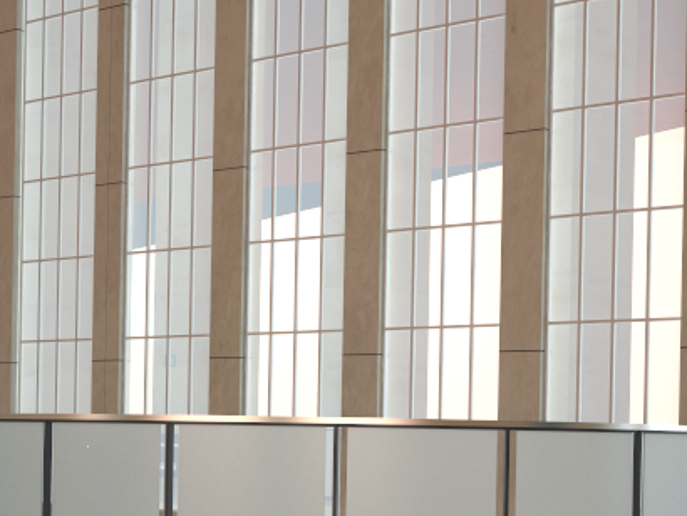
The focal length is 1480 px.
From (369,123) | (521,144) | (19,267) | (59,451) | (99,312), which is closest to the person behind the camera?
(59,451)

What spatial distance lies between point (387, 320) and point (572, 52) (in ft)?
17.9

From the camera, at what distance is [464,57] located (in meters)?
25.0

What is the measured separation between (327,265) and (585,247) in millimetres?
5323

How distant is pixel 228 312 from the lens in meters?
27.8

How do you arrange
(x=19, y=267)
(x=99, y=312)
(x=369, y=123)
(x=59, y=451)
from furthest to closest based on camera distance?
(x=19, y=267) → (x=99, y=312) → (x=369, y=123) → (x=59, y=451)

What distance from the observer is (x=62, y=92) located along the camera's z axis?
3173 centimetres

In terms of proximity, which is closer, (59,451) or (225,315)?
(59,451)

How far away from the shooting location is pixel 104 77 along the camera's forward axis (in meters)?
30.7

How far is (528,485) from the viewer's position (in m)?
18.7

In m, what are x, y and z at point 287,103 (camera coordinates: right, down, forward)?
(-0.99, -2.76, 27.56)

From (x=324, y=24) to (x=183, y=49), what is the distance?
141 inches

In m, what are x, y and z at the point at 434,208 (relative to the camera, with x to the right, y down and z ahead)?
(1.54, -0.82, 25.11)

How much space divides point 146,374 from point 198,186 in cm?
379

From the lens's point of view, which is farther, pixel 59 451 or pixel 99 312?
pixel 99 312

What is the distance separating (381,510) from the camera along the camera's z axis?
18.6m

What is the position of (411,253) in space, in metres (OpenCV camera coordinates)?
(1.16, -0.06, 25.33)

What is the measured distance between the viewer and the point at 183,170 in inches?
1149

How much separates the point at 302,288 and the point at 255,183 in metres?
2.33

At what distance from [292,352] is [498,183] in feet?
17.0

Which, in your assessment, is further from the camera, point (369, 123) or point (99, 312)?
point (99, 312)

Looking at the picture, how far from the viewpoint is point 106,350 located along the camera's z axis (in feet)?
98.2

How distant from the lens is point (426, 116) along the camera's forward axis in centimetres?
2543
